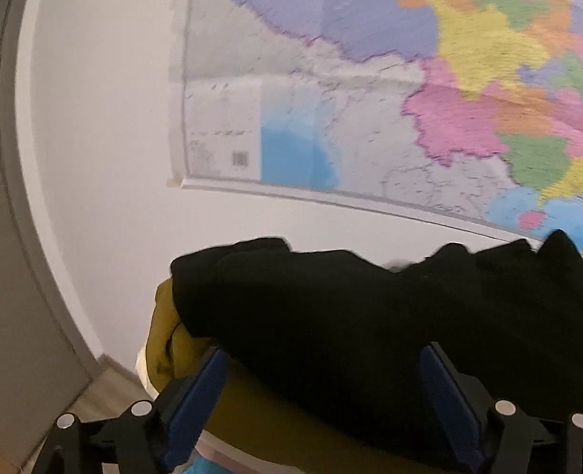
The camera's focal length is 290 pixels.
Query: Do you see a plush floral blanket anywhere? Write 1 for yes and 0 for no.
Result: 0
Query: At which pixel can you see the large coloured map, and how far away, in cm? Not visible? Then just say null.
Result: (464, 61), 25.4 centimeters
